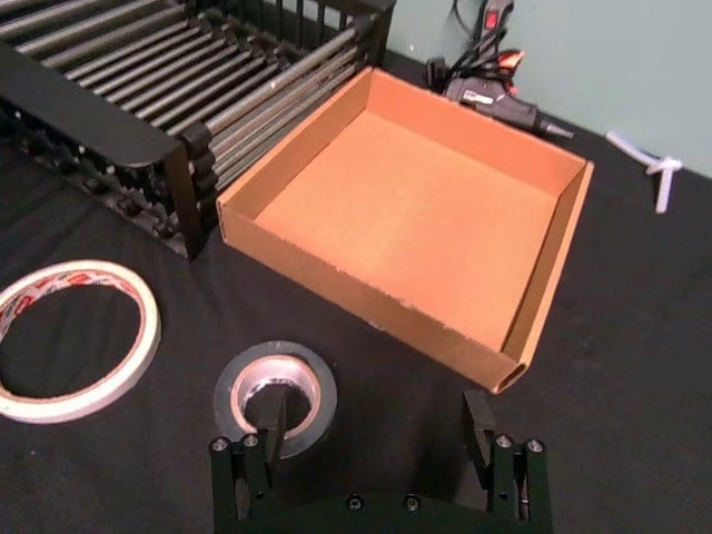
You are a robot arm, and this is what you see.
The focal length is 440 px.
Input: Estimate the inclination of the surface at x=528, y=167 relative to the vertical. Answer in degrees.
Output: around 3 degrees
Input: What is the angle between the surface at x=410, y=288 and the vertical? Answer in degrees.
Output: around 89 degrees
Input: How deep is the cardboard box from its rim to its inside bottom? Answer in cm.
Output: around 3.8 cm
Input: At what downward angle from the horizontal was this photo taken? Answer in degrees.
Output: around 53 degrees
